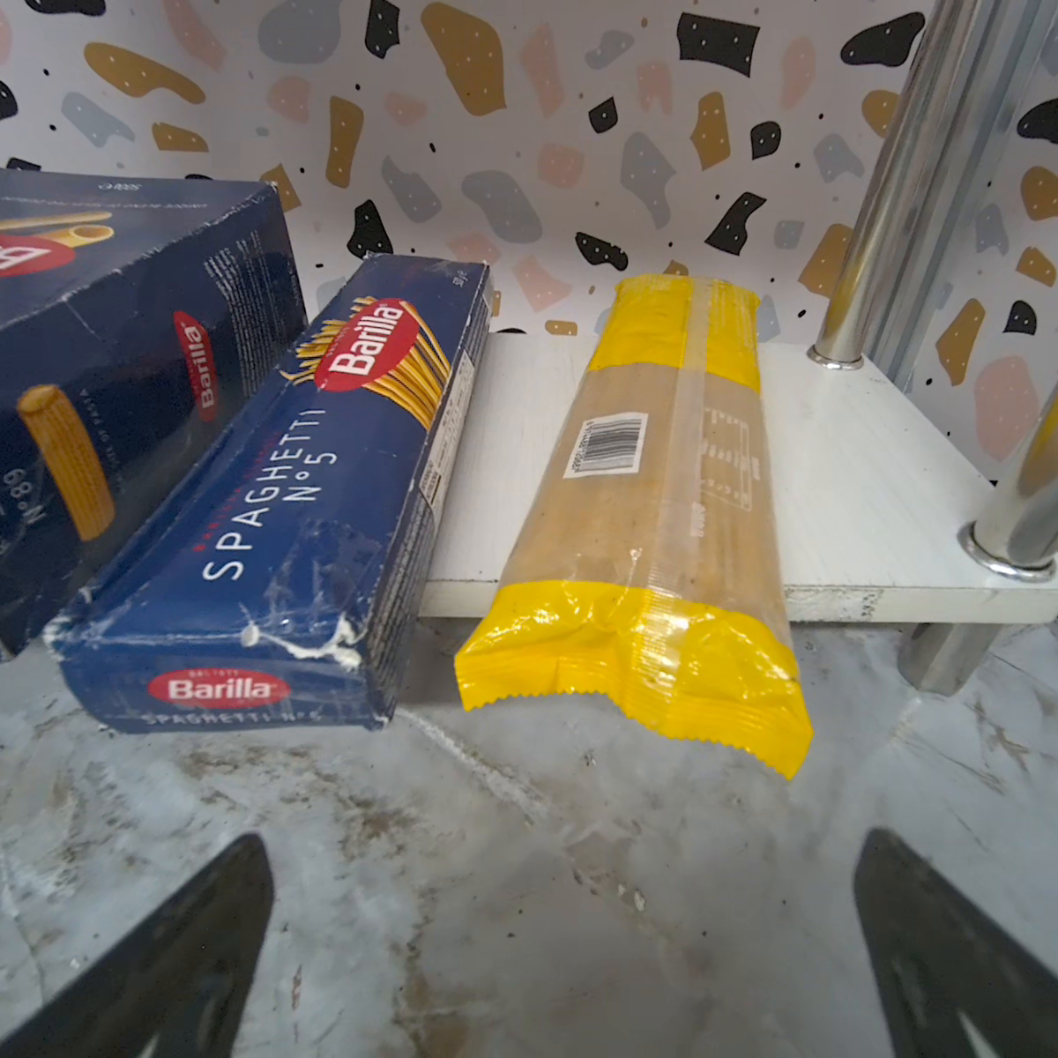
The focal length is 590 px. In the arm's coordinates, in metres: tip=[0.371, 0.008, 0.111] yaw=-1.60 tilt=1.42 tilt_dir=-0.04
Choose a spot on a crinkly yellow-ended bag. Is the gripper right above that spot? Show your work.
Crinkly yellow-ended bag: at (640, 597)
Spot straight below the gripper: below the image
Offset right in the image ≈ 0.018 m
Offset up in the image ≈ 0.067 m
Image right, in the arm's axes = (cos(yaw), sin(yaw)) = (cos(-1.60), sin(-1.60)) = (-0.029, -1.000)
Image up, in the arm's axes = (-sin(yaw), cos(yaw)) = (1.000, -0.029)
Move = offset right × image right + offset up × image up = 0.018 × (-0.029, -1.000) + 0.067 × (1.000, -0.029) = (0.066, -0.020) m
New position = tip + move = (0.371, 0.008) + (0.066, -0.020) = (0.437, -0.012) m
Length of the move = √(0.066² + (-0.020)²) = 0.069 m
Lined up (within 0.02 m)? 0.069 ≥ 0.02, so no
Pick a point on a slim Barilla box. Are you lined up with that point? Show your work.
Slim Barilla box: at (246, 619)
Spot straight below the gripper: below the image
Offset right in the image ≈ -0.070 m
Offset up in the image ≈ 0.044 m
Image right, in the arm's axes = (cos(yaw), sin(yaw)) = (cos(-1.60), sin(-1.60)) = (-0.029, -1.000)
Image up, in the arm's axes = (-sin(yaw), cos(yaw)) = (1.000, -0.029)
Move = offset right × image right + offset up × image up = -0.070 × (-0.029, -1.000) + 0.044 × (1.000, -0.029) = (0.046, 0.069) m
New position = tip + move = (0.371, 0.008) + (0.046, 0.069) = (0.417, 0.077) m
Length of the move = √(0.046² + 0.069²) = 0.083 m
Lined up (within 0.02 m)? 0.083 ≥ 0.02, so no
